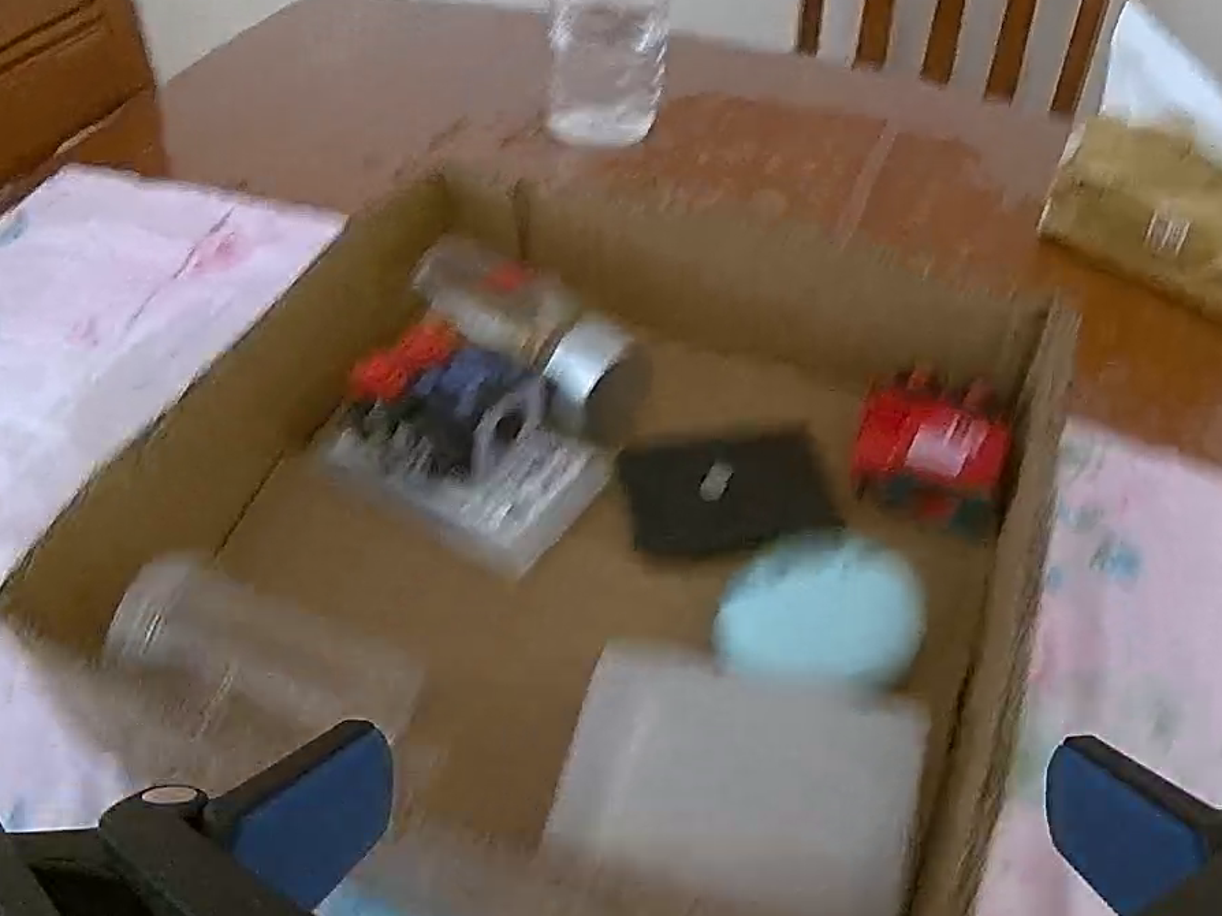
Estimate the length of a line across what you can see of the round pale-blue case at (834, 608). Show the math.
True span ≈ 5.8 cm
Endpoints: (724, 593), (925, 622)
Span in the image = √((925 − 724)² + (622 − 593)²) = 203 px
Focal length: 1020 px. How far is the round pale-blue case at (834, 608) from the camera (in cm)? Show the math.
Distance = focal length × true span / span in the image = 1020 × 5.8 / 203 = 29.1 cm
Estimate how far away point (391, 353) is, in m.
0.318
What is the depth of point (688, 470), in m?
0.339
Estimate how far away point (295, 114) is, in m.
0.546
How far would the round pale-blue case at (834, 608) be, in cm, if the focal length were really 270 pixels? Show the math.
Distance = focal length × true span / span in the image = 270 × 5.8 / 203 = 7.7 cm
